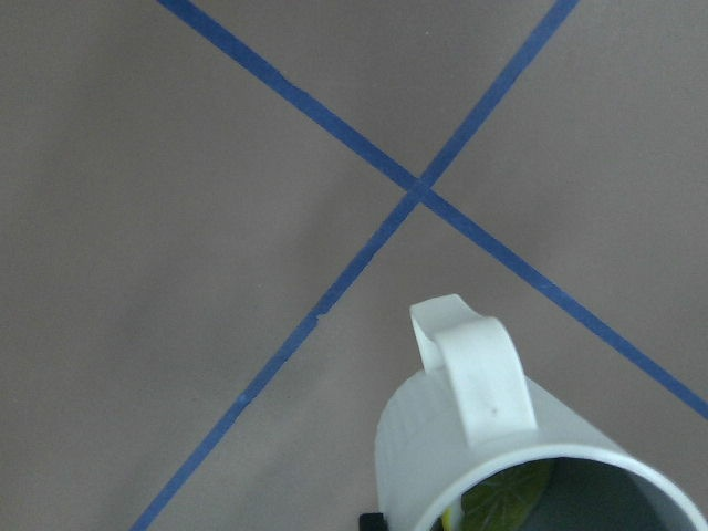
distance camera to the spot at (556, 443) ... 13.0 cm
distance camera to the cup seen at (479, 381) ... 13.1 cm
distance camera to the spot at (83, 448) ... 35.5 cm
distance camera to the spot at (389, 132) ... 28.9 cm
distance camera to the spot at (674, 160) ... 30.9 cm
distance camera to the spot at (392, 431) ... 16.6 cm
